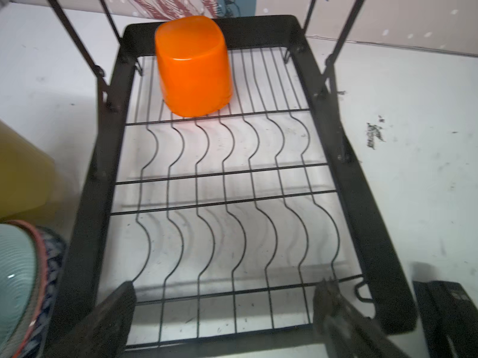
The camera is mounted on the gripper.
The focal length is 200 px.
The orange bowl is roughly 8.9 cm across.
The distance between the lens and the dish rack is 24.4 cm.
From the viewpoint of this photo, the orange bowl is 24.9 cm away.
